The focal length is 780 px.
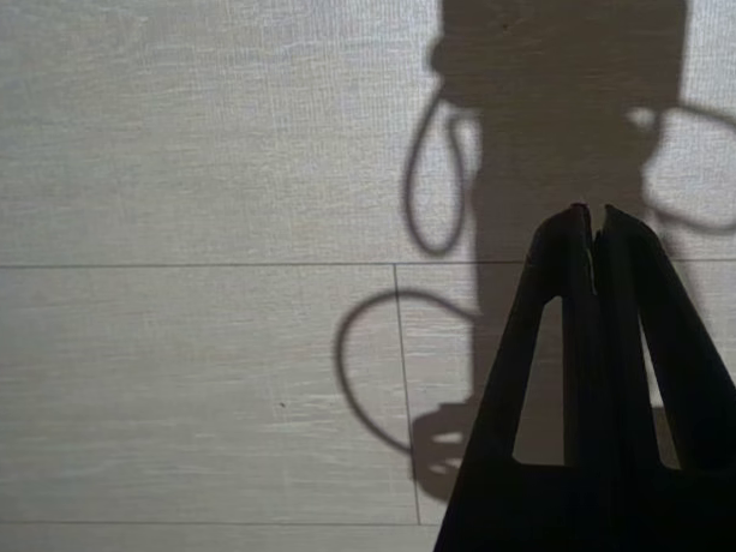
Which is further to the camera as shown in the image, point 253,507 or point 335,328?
point 253,507

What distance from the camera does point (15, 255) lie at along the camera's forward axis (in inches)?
20.39

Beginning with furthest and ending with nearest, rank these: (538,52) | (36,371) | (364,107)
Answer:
(36,371)
(364,107)
(538,52)

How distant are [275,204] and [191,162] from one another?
2.03 inches

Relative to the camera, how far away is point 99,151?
478 mm

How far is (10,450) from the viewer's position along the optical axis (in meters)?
0.585

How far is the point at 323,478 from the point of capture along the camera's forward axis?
54.1 cm

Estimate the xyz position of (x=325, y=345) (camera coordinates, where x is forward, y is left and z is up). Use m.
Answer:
(0.498, 0.024, -0.042)

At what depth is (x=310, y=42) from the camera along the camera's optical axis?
1.398ft

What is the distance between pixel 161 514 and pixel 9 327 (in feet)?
0.531

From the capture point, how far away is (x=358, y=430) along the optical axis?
1.703ft

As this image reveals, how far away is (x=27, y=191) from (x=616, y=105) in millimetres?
342

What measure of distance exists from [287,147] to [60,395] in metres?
0.237

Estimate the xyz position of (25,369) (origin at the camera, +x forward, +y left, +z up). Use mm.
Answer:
(552, 214, -59)

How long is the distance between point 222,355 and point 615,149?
273 millimetres

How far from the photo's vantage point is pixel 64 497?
594mm

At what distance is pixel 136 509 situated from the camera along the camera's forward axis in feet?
1.920

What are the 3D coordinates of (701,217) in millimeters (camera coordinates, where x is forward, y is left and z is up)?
(418, -188, 33)

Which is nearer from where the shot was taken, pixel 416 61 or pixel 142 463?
pixel 416 61

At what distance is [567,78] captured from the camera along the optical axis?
40.4cm

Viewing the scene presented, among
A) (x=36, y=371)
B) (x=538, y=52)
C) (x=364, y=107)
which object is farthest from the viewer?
(x=36, y=371)

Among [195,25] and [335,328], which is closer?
[195,25]

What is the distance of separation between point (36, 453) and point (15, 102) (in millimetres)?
242
